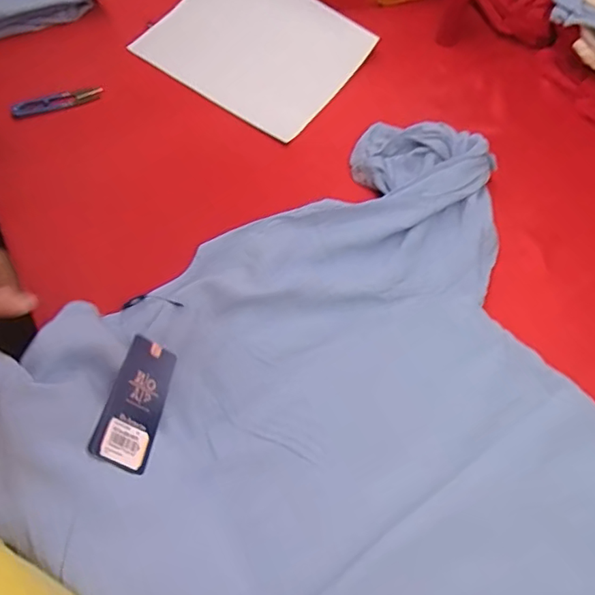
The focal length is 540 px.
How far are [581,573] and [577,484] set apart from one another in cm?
7.0

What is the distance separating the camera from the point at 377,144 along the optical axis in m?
0.610

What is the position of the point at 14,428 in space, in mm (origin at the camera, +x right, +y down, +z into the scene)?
(-210, 97, 401)

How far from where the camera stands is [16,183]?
681 millimetres

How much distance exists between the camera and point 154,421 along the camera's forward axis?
17.93 inches

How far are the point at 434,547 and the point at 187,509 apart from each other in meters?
0.208

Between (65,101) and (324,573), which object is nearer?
(324,573)

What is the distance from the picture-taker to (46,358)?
0.442 metres

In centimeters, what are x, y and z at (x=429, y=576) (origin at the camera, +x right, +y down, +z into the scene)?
(10.8, 22.9, 46.1)

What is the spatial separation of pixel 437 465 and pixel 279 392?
0.507 ft

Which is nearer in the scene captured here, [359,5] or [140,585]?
[140,585]

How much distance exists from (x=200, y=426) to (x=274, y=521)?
99 mm

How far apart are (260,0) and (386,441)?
0.565 meters

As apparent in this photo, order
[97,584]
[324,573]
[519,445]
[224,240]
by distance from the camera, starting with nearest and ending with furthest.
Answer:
1. [97,584]
2. [324,573]
3. [519,445]
4. [224,240]

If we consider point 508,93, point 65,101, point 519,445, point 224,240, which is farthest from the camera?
point 508,93

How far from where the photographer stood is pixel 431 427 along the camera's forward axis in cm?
50.9

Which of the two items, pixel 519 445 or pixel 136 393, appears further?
pixel 519 445

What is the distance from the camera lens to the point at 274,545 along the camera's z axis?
17.70 inches

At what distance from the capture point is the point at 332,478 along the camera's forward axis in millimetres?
484

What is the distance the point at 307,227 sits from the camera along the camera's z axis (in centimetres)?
57.2

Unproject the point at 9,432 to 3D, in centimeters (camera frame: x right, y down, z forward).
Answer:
(-21.2, 9.9, 40.0)

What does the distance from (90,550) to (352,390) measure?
0.254 metres

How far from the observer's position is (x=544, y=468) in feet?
1.627
